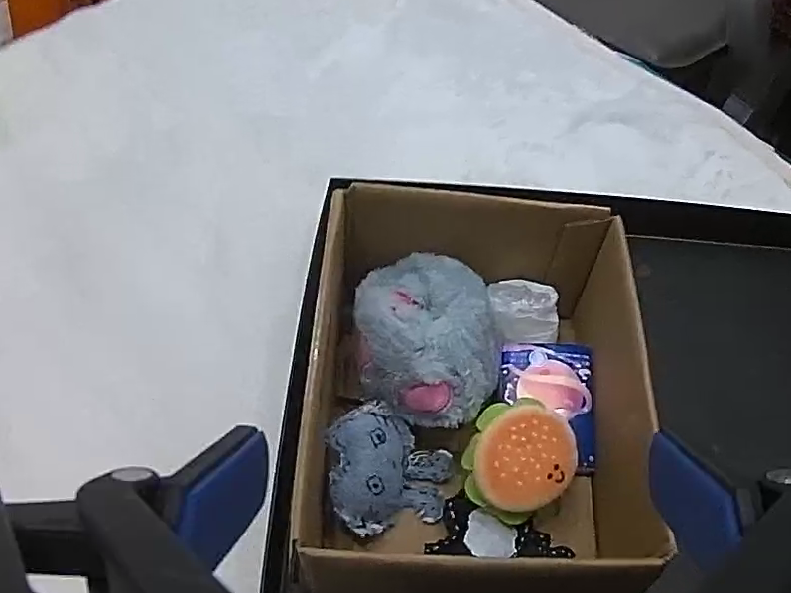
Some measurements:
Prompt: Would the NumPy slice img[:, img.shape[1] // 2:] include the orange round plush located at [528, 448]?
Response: yes

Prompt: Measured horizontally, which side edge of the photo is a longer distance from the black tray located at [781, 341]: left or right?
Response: left

